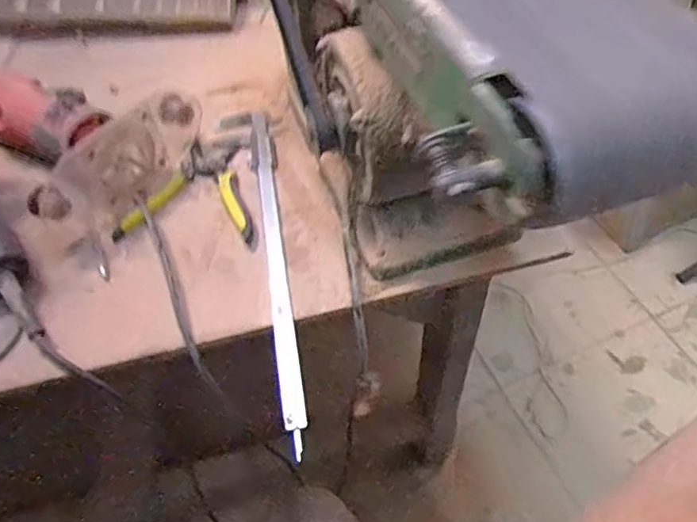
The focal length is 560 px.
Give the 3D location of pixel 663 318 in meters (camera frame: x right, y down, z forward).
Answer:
(0.721, 0.133, 1.304)

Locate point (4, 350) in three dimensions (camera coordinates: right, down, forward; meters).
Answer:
(-0.297, 0.077, 0.484)

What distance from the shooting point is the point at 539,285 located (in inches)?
53.21

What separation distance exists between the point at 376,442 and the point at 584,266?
760 mm

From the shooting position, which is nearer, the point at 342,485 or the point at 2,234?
the point at 2,234

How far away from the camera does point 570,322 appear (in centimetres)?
128.7

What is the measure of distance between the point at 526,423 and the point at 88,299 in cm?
90.6

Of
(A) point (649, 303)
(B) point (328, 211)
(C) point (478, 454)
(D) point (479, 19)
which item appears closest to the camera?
(D) point (479, 19)

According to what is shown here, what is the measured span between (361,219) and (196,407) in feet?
0.812

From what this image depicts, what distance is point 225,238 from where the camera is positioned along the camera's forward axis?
55.4cm

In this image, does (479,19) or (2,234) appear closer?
(479,19)

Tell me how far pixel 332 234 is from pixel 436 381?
0.396 m

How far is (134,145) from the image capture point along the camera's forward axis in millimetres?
572

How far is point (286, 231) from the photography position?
0.553 meters

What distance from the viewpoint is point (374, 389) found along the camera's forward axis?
57.3 centimetres

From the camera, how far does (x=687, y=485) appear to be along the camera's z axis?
0.844 ft

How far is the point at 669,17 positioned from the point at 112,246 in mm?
481

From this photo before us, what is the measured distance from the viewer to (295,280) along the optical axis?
519 millimetres

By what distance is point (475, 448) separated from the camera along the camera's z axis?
1157 millimetres

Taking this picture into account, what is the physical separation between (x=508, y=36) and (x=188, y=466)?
547mm

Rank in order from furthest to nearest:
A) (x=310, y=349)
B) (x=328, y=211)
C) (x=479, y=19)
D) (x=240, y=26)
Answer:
1. (x=240, y=26)
2. (x=328, y=211)
3. (x=310, y=349)
4. (x=479, y=19)

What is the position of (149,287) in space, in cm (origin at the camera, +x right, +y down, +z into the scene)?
(-18.7, 2.5, 52.9)

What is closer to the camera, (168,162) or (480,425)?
(168,162)
